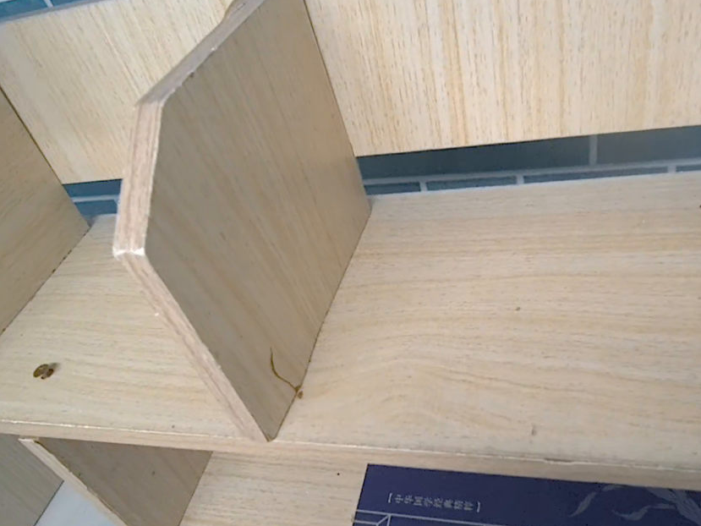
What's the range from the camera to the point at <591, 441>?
around 0.182 metres
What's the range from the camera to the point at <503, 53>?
around 0.243 metres
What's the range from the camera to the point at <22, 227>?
around 0.335 metres
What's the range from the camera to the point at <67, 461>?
around 0.287 metres
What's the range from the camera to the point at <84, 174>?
around 0.353 metres
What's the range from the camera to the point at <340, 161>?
around 0.279 metres
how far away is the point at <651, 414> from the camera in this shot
around 0.183 metres
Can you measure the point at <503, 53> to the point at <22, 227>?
around 0.271 metres
